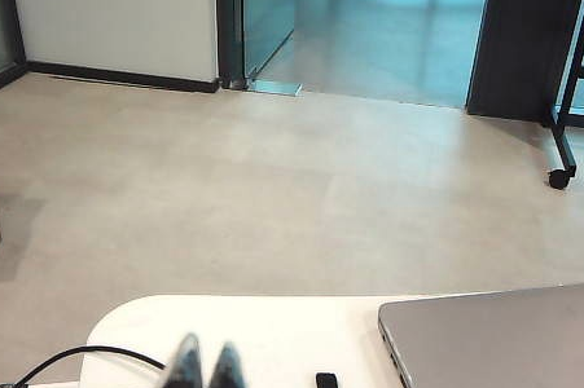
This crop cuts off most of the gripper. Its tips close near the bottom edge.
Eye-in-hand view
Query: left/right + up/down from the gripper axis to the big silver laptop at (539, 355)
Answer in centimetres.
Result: right by 18.4, down by 22.7
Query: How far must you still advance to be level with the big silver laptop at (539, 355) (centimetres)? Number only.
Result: 20.1
